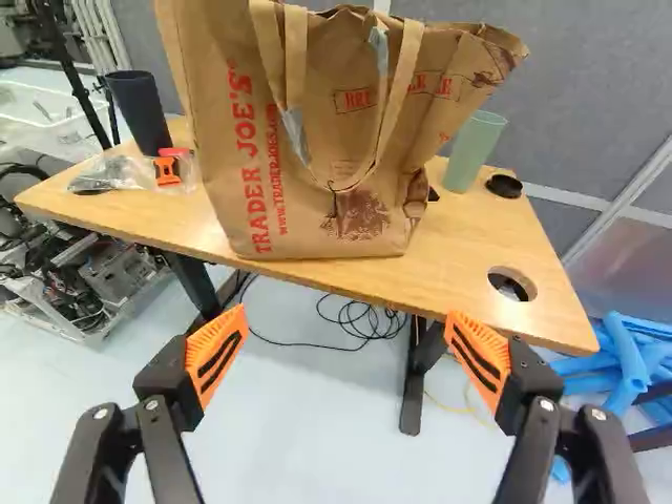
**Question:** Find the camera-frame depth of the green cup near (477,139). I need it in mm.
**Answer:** about 529 millimetres

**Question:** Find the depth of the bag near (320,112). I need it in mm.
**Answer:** about 312 millimetres

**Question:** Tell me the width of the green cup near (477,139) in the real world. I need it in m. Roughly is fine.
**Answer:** about 0.08 metres

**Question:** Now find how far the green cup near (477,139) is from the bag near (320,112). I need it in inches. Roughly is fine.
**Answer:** about 15 inches

